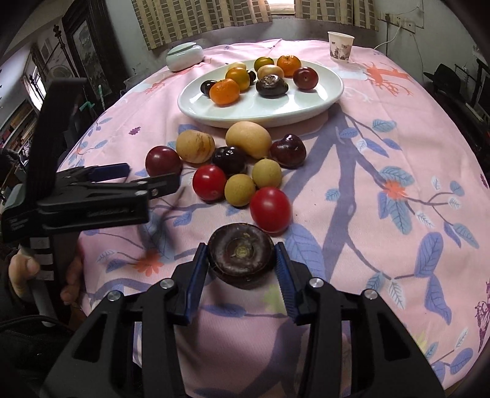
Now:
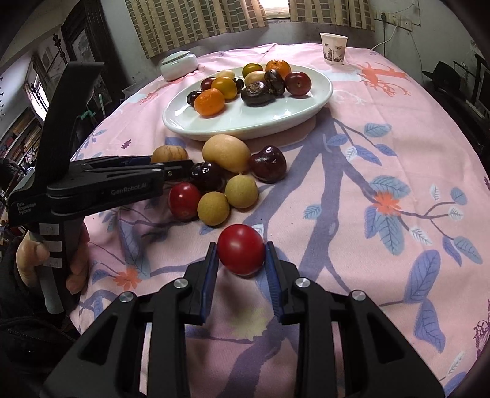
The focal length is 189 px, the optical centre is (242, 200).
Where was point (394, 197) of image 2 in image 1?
[401, 185]
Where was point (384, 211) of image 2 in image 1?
[393, 197]
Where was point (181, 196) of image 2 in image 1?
[207, 177]
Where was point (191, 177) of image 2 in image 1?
[213, 160]
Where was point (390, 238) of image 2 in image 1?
[400, 219]
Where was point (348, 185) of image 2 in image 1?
[361, 173]
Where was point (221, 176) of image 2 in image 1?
[244, 161]
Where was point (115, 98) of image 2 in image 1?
[115, 89]
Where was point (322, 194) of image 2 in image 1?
[339, 180]
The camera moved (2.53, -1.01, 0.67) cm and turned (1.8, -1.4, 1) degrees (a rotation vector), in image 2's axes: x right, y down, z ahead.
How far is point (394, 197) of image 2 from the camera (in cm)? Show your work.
In image 1: (401, 185)
Lens distortion: too large to triangulate
Depth by eye ≈ 12.3 cm
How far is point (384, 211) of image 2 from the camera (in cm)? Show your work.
In image 1: (393, 197)
Lens distortion: too large to triangulate
Depth by eye ≈ 11.9 cm
